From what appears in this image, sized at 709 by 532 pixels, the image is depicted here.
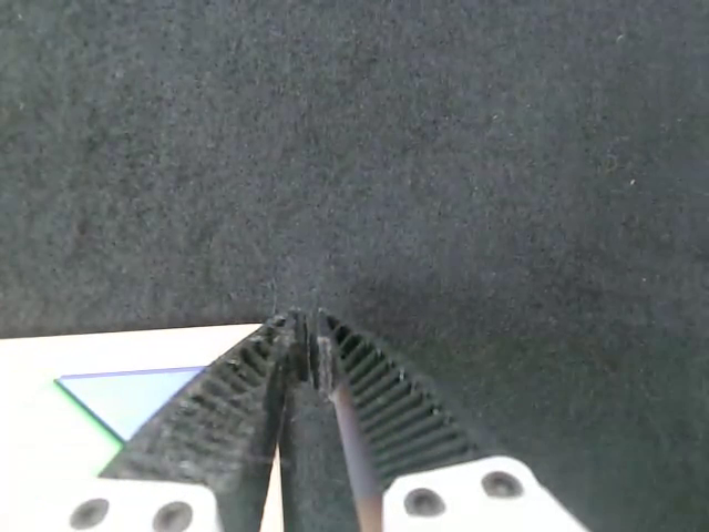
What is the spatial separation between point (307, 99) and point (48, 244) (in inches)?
3.50

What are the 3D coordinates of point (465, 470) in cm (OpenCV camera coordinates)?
(1.9, 3.4, 8.2)

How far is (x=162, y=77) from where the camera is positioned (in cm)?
15.5

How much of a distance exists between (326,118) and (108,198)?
7.0 centimetres

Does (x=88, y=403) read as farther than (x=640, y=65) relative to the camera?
No

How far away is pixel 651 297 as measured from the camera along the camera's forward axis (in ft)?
0.517

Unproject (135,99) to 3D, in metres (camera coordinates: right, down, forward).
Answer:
(-0.065, -0.049, 0.154)

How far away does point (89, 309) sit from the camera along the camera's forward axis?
14.8 cm

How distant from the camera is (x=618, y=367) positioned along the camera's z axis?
0.155m

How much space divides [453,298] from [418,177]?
0.039m

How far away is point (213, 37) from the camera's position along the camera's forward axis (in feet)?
0.516

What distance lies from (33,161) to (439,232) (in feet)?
0.407

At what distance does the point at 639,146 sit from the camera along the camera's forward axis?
16.2cm

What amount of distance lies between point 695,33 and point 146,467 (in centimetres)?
20.3

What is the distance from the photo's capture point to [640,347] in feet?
0.511

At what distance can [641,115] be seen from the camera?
6.43 inches

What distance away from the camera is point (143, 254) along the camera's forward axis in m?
0.150

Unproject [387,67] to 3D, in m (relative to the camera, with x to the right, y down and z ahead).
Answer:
(0.012, -0.061, 0.160)

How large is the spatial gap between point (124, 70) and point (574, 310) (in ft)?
0.514
